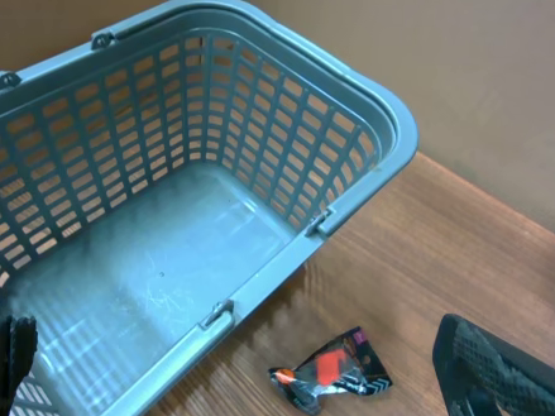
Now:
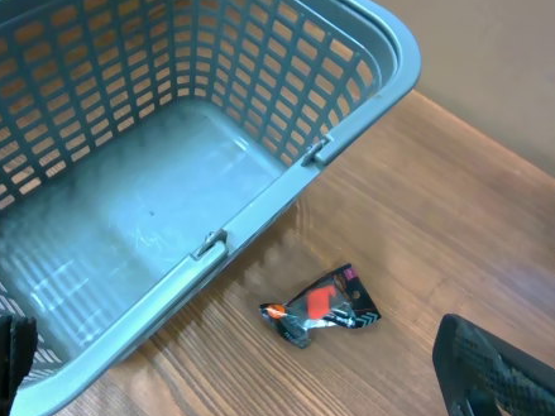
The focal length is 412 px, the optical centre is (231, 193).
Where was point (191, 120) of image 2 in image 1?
[202, 183]
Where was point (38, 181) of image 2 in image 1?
[54, 241]
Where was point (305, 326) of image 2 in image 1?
[314, 393]
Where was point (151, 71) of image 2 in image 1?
[165, 137]
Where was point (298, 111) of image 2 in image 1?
[305, 177]
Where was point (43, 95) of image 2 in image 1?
[64, 162]
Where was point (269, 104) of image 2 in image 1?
[277, 169]
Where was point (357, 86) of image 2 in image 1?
[359, 156]
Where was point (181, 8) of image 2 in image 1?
[194, 81]
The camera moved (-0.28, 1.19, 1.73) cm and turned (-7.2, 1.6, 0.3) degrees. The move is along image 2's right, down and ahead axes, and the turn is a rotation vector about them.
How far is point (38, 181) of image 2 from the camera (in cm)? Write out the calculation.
Match in image 1: (54, 241)
Lens distortion: small
Corrected for the turn = (54, 241) rotated by (7.2, -1.6, -0.3) degrees = (42, 190)
Shift in y = 190 - 181 = 9 px, too small to triangulate
Depth ≈ 50.4 cm
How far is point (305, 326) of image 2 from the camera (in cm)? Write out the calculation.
Match in image 1: (314, 393)
Lens distortion: small
Corrected for the turn = (314, 393) rotated by (7.2, -1.6, -0.3) degrees = (299, 331)
Shift in x = 299 - 305 = -6 px, too small to triangulate
Depth ≈ 46.5 cm
